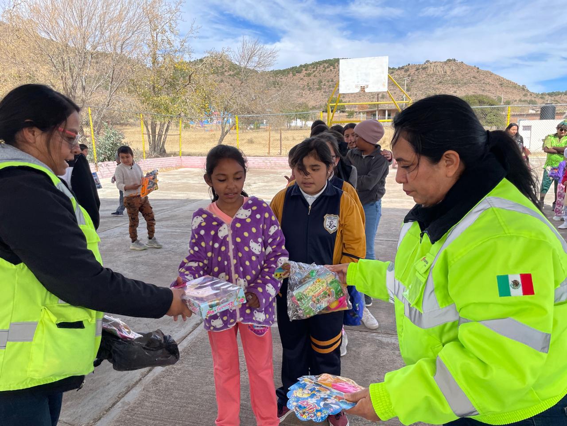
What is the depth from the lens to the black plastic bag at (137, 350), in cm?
163.3
